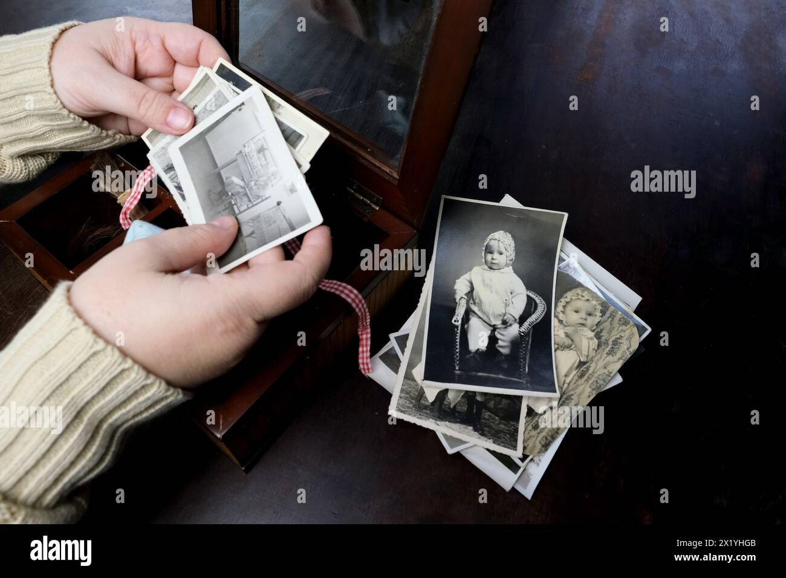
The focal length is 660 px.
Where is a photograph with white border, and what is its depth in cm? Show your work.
Pixel: (493, 298)
Edge pixels: (488, 391), (497, 204)
Size in pixels = √((497 - 488)² + (391 - 204)²) = 187 px
Real size ≈ 13.4 cm
Distance from the camera = focal length · real size / size in pixels = 660 · 13.4 / 187 = 47.3 cm
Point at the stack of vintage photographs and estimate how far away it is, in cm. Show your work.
Pixel: (508, 339)
Edge pixels: (480, 468), (537, 209)
Size in pixels = √((537 - 480)² + (468 - 209)²) = 265 px
Real size ≈ 18.7 cm
Distance from the camera = focal length · real size / size in pixels = 660 · 18.7 / 265 = 46.6 cm
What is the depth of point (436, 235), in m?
0.486
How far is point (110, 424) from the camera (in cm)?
36.5
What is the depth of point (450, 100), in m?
0.370
